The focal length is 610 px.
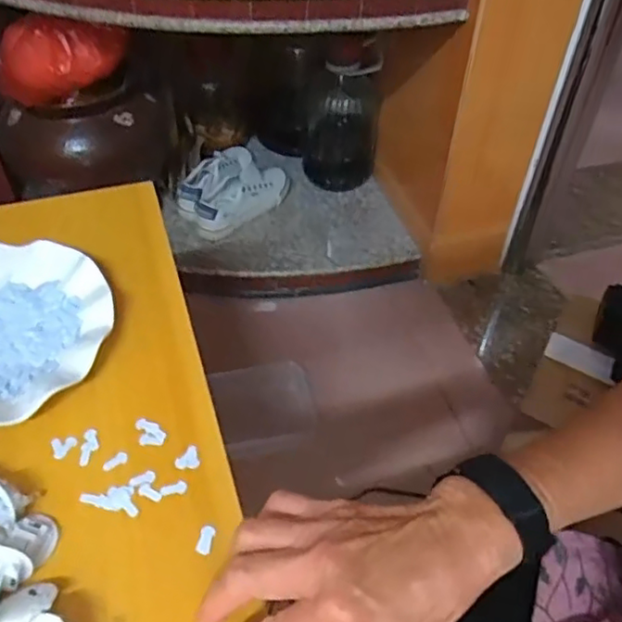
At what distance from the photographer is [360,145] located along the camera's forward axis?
1320 mm

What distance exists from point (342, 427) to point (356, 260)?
1.181 feet

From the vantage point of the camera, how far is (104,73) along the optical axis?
104.5 cm

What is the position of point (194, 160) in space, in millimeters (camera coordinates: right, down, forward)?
(-271, -351, 1415)

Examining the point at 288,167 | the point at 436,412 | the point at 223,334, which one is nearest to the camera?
the point at 436,412

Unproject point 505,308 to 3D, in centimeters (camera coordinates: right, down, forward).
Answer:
(40.2, -0.7, 125.0)

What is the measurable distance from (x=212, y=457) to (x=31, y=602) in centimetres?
13.1

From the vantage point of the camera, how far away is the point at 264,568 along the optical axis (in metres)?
0.323

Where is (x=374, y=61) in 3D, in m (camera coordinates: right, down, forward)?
(0.128, -0.506, 1.210)

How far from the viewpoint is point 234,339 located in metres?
1.204

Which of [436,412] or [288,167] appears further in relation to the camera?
[288,167]

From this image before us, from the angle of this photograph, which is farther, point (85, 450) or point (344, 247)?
point (344, 247)

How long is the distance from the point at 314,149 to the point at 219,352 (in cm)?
48.0

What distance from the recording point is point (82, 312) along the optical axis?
0.496 m

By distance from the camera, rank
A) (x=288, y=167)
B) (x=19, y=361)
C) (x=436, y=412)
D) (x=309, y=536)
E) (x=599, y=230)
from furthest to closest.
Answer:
(x=288, y=167) → (x=599, y=230) → (x=436, y=412) → (x=19, y=361) → (x=309, y=536)

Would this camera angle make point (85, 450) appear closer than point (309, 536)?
No

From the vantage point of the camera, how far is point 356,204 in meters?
1.352

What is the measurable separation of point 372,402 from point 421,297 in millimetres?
300

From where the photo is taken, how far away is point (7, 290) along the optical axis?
520 mm

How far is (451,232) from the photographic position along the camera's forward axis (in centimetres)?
121.5

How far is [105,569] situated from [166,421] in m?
0.104

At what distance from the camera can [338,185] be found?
1369mm

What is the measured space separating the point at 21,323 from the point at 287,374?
0.594 meters
